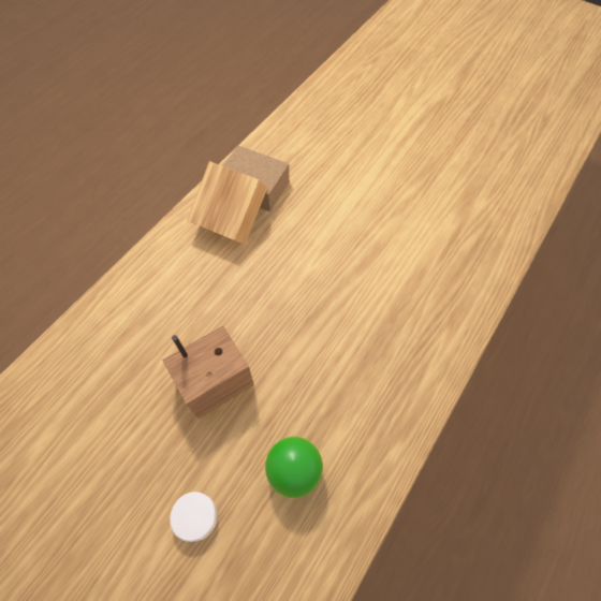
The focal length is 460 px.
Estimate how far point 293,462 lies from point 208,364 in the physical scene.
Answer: 0.159 meters
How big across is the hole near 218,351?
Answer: 0.011 meters
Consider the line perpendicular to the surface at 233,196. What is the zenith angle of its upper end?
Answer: 30 degrees
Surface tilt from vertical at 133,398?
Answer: 90 degrees
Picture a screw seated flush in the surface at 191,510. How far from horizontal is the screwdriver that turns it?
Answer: 90 degrees
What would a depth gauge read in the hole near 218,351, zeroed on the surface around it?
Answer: 0.018 meters
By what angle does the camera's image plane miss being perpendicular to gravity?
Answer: 28 degrees
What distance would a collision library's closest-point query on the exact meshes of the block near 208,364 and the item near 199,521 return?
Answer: 0.094 meters
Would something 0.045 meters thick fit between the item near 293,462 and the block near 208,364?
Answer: Yes
